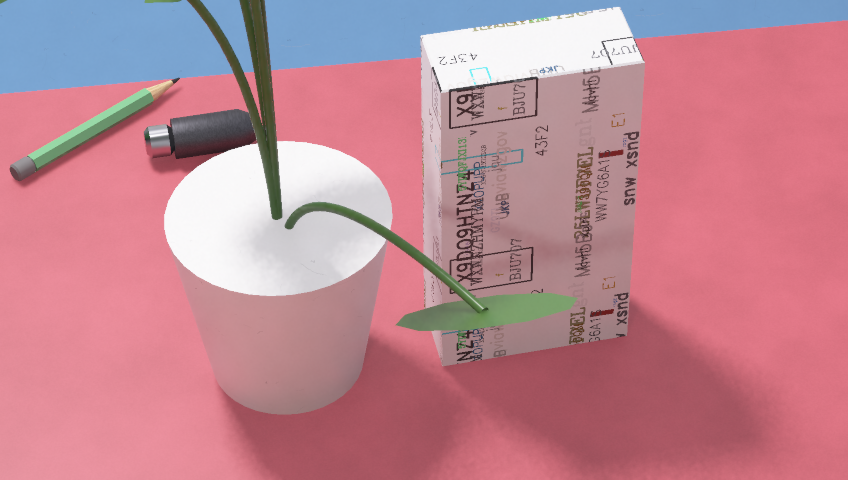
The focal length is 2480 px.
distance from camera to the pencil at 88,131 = 124cm
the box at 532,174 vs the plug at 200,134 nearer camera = the box
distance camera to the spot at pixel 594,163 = 106cm
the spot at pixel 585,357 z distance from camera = 113cm
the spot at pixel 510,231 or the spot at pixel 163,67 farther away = the spot at pixel 163,67
